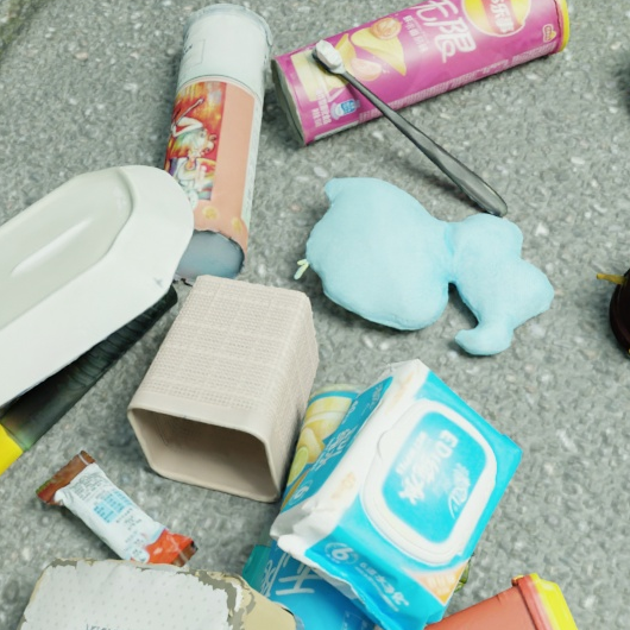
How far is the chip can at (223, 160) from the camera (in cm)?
80.5
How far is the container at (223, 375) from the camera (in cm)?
68.9
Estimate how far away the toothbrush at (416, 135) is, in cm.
76.8
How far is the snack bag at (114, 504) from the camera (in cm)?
68.4
